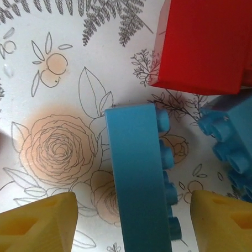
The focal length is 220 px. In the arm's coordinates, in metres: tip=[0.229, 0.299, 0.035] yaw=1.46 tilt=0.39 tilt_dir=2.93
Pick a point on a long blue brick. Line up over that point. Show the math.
Long blue brick: pixel (139, 174)
Spot straight below the gripper: (134, 201)
Gap right in the picture ≈ 0.001 m
Gap up in the picture ≈ 0.015 m
Picture right, in the arm's axes = (cos(yaw), sin(yaw)) = (cos(1.46), sin(1.46)) = (0.111, 0.994)
Picture up, in the arm's axes = (-sin(yaw), cos(yaw)) = (-0.994, 0.111)
Move = gap right × picture right + gap up × picture up = 0.001 × (0.111, 0.994) + 0.015 × (-0.994, 0.111) = (-0.015, 0.003) m
Target = tip + move = (0.229, 0.299) + (-0.015, 0.003) = (0.214, 0.302) m
Distance to move = √((-0.015)² + 0.003²) = 0.015 m
Already lined up (within 0.02 m)? 0.015 < 0.02, so yes
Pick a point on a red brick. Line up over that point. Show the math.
Red brick: pixel (208, 36)
Spot straight below the gripper: (134, 201)
Gap right in the picture ≈ 0.028 m
Gap up in the picture ≈ 0.066 m
Picture right, in the arm's axes = (cos(yaw), sin(yaw)) = (cos(1.46), sin(1.46)) = (0.111, 0.994)
Picture up, in the arm's axes = (-sin(yaw), cos(yaw)) = (-0.994, 0.111)
Move = gap right × picture right + gap up × picture up = 0.028 × (0.111, 0.994) + 0.066 × (-0.994, 0.111) = (-0.062, 0.035) m
Target = tip + move = (0.229, 0.299) + (-0.062, 0.035) = (0.167, 0.334) m
Distance to move = √((-0.062)² + 0.035²) = 0.071 m
Already lined up (within 0.02 m)? 0.071 ≥ 0.02, so no
